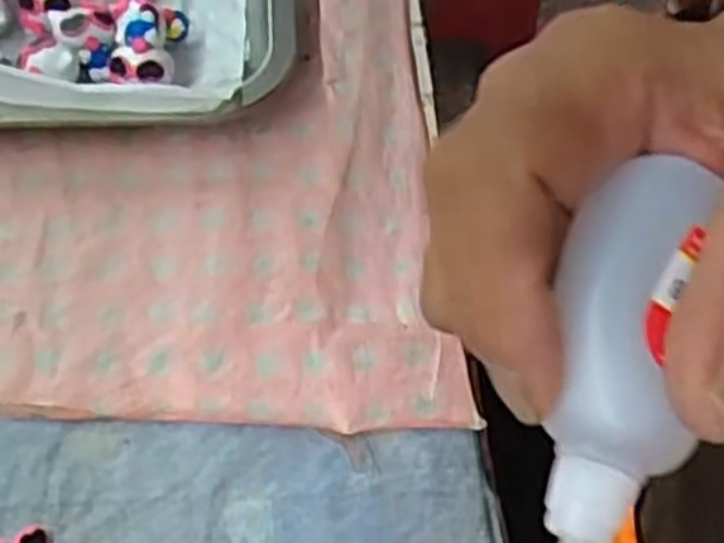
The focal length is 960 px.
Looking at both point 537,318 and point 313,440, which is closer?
point 537,318

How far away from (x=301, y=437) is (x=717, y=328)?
0.17 m

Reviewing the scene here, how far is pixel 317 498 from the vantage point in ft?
1.01

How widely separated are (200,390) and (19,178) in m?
0.12

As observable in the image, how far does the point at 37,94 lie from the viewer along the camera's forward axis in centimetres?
36.4

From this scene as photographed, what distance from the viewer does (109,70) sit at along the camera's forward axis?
0.39 metres

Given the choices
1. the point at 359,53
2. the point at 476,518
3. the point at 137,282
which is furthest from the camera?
the point at 359,53

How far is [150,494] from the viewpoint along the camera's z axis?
1.007 feet

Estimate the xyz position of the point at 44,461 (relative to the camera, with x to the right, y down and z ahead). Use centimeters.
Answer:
(-10.5, 6.3, 31.0)

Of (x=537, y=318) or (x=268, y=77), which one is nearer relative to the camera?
(x=537, y=318)

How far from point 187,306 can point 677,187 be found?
0.644ft

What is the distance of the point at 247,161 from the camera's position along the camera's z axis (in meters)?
0.39

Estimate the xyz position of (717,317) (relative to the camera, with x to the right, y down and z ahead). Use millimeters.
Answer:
(65, 9, 181)

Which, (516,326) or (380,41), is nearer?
(516,326)

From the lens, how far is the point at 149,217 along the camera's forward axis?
1.204ft

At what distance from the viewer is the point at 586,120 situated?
19.0cm

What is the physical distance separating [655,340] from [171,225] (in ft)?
0.72

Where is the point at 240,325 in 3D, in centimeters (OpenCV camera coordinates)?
(-4.4, 2.0, 34.5)

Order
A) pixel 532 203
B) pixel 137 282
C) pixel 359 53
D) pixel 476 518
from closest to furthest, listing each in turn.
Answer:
pixel 532 203 < pixel 476 518 < pixel 137 282 < pixel 359 53

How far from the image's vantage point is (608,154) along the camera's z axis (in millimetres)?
197

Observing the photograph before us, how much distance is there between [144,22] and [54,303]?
0.12m

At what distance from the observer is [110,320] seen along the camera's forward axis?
343mm

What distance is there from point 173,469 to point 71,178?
0.13 meters
